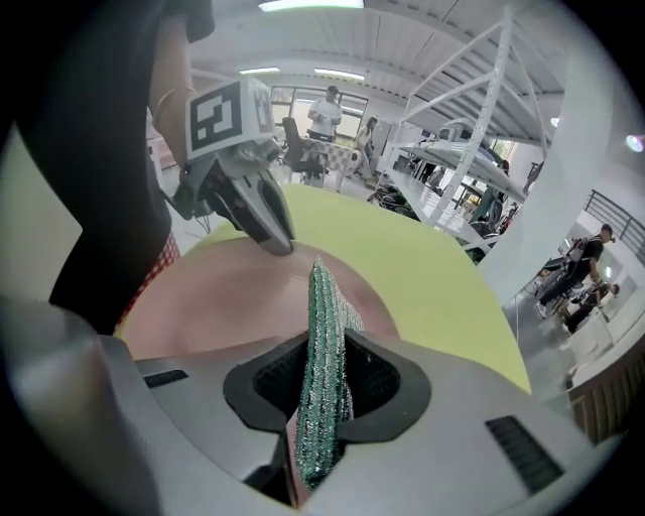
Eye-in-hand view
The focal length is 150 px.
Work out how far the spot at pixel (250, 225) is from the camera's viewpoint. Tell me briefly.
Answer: Seen from the camera, the spot at pixel (250, 225) lies at a depth of 15.0 cm.
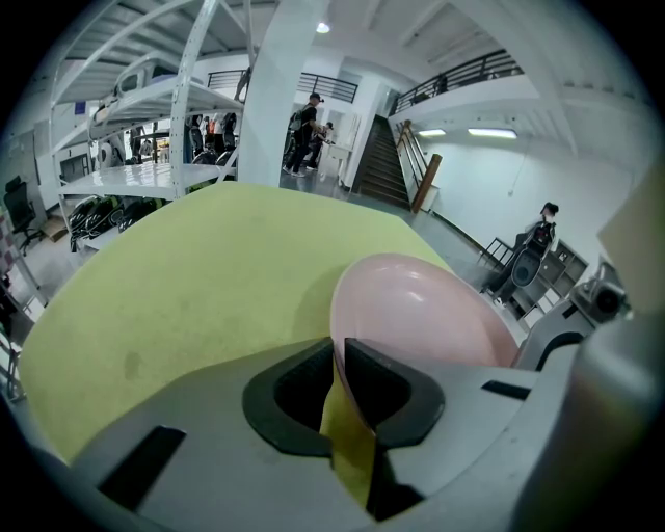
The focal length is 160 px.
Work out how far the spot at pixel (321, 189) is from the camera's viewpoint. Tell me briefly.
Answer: Seen from the camera, the spot at pixel (321, 189) lies at a depth of 244.8 cm.
